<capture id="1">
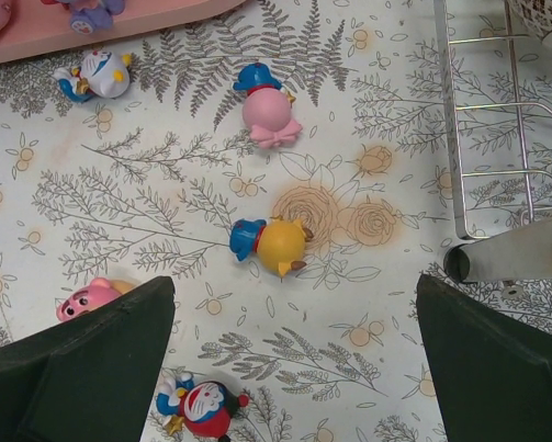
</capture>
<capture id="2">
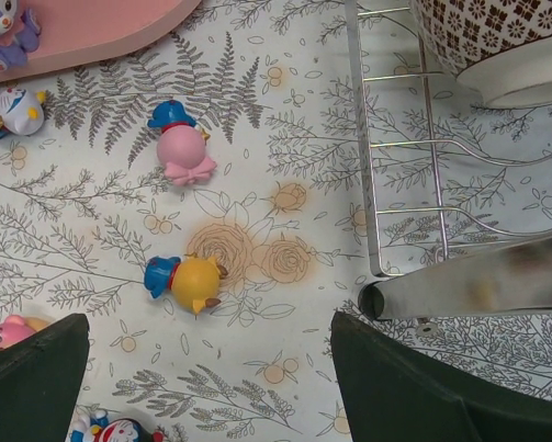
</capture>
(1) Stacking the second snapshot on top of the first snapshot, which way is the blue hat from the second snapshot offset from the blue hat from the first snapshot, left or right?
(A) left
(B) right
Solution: A
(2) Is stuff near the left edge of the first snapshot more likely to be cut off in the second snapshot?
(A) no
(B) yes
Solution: B
